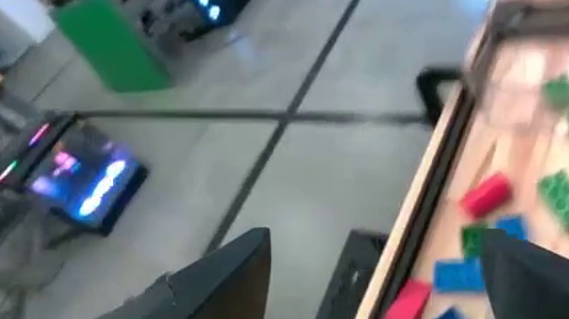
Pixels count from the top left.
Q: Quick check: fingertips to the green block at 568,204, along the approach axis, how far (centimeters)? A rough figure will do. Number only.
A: 32
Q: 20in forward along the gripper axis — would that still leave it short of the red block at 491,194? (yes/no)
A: no
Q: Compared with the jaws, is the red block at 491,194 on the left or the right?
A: right
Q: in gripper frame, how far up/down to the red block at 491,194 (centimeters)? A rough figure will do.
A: down 14
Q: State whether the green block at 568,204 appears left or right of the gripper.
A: right
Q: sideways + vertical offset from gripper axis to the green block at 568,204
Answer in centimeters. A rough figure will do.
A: right 23 / down 13
